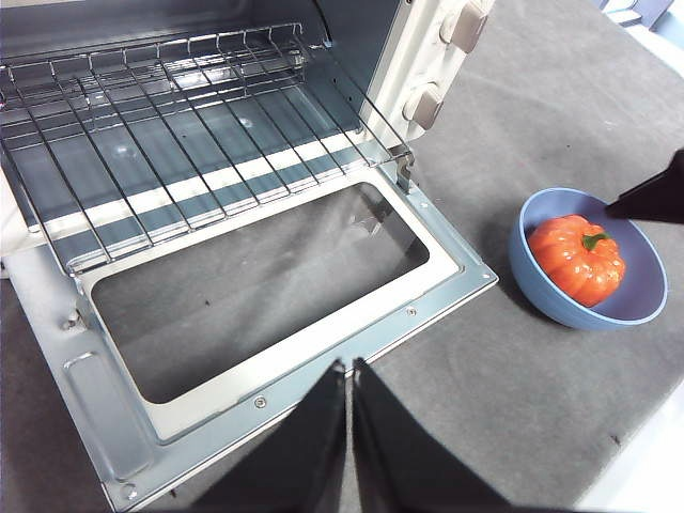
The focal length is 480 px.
need width of the orange pumpkin at (573,250)
(Unit: centimetres) A rough figure will do. Reply in plain English.
It's about 8cm across.

Guess how far the blue bowl at (639,296) is from the lens. (Unit: centimetres) A rough figure will do. Reply in plain English.
Approximately 41cm.

Estimate the camera's range to the orange pumpkin at (573,250). (Unit: centimetres) A rough figure will do. Reply in plain English.
40cm from the camera.

